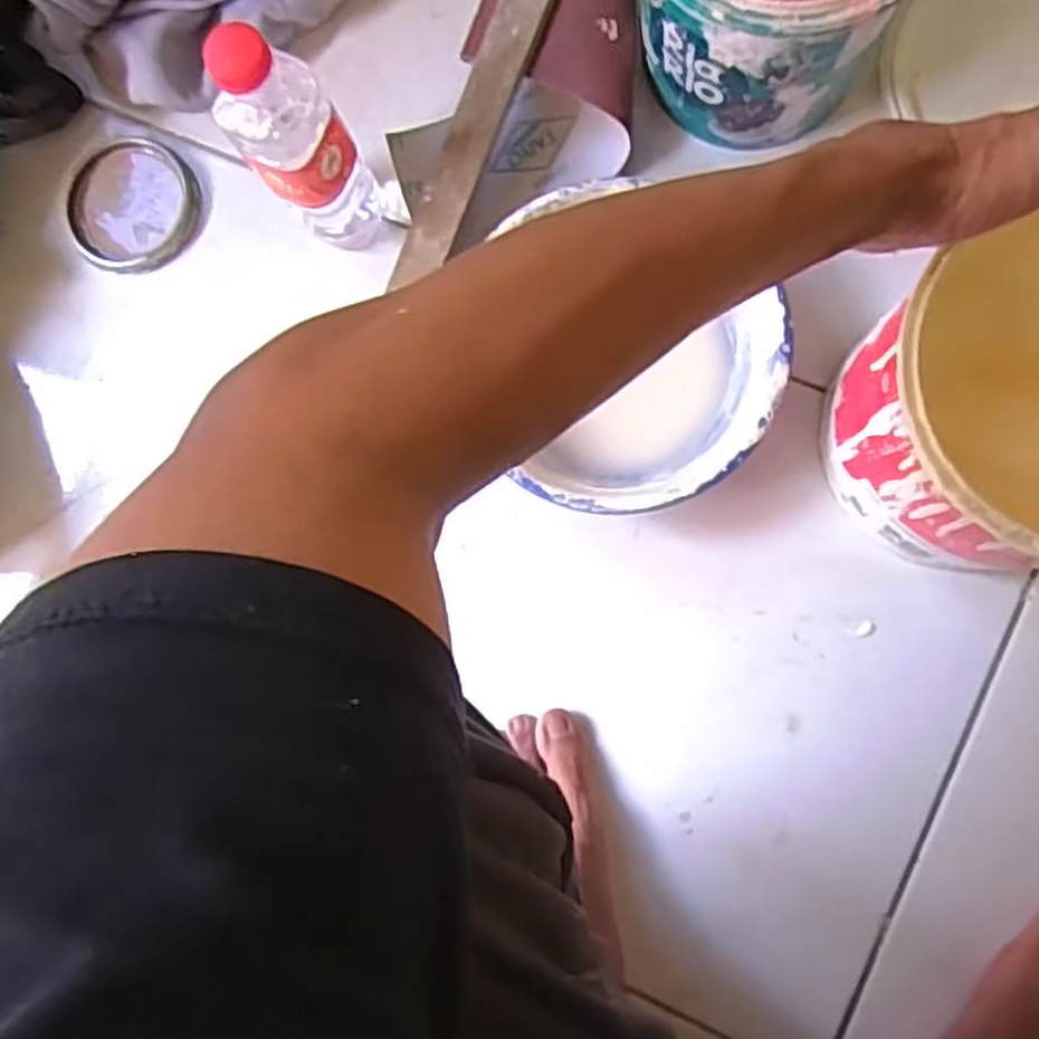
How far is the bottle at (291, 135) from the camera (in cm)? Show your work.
Edge pixels: (211, 29), (373, 241)
True span ≈ 16.0 cm
Span in pixels = √((373 - 211)² + (241 - 29)²) = 267 px
Focal length ≈ 870 px
Distance = focal length · true span / span in pixels = 870 · 16.0 / 267 = 52.1 cm
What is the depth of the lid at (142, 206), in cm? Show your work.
Edge pixels: (65, 206), (202, 206)
True span ≈ 10.0 cm
Span in pixels = 202 - 65 = 137 px
Distance = focal length · true span / span in pixels = 870 · 10.0 / 137 = 63.5 cm
